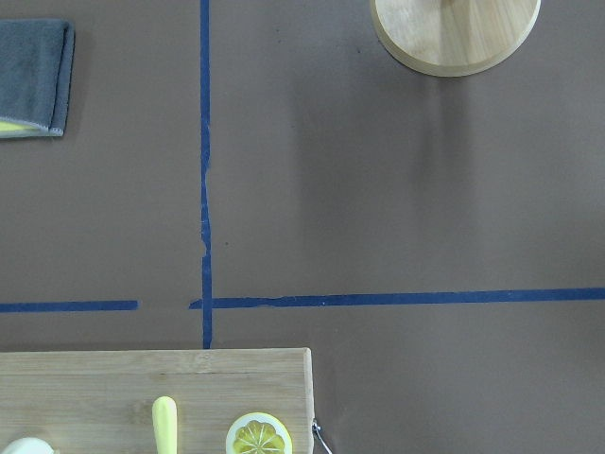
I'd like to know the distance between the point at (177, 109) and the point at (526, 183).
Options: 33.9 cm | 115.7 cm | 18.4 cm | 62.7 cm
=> 33.9 cm
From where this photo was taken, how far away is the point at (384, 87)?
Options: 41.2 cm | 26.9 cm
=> 41.2 cm
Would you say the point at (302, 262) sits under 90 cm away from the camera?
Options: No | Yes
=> Yes
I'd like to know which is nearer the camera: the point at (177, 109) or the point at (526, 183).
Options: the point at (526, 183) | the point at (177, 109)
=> the point at (526, 183)
